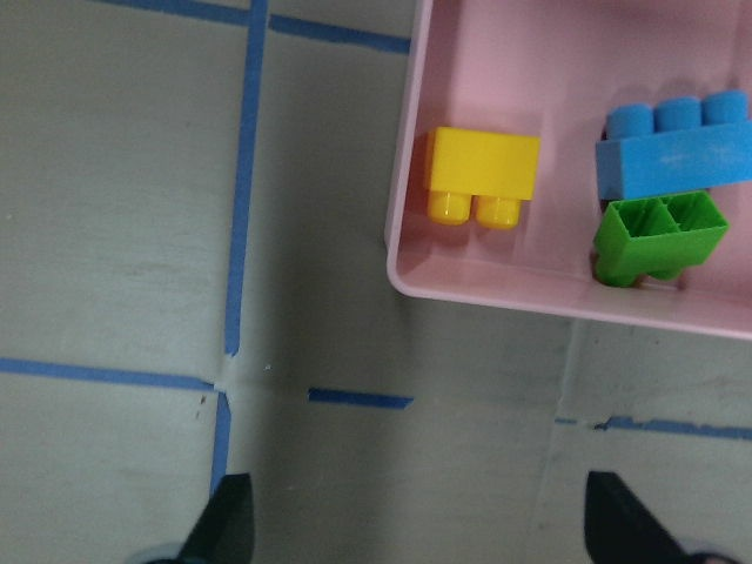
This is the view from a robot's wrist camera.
What left-right shift would put the TCP in line with the yellow block at (471, 163)?
(a) 1.6 in left (b) 1.6 in right
=> (b)
Gripper-frame vertical error to the blue brick at (698, 146)?
(a) 4.8 in up (b) 4.8 in down
=> (a)
In the robot's wrist image, does the tool tip move up or down to aim at the yellow block at (471, 163)?
(a) down (b) up
=> (b)
Moving forward 15 in along where it's aimed, does the hand stay short of the yellow block at (471, 163)?
(a) Yes (b) No
=> (b)
How far forward must the end effector still travel before its fingertips draw even with the blue brick at (698, 146)?
(a) 7.6 in (b) 4.8 in
=> (a)
How far across, left or right, is the blue brick at (698, 146) from the jaws?
(a) 7.3 in left (b) 7.3 in right
=> (b)
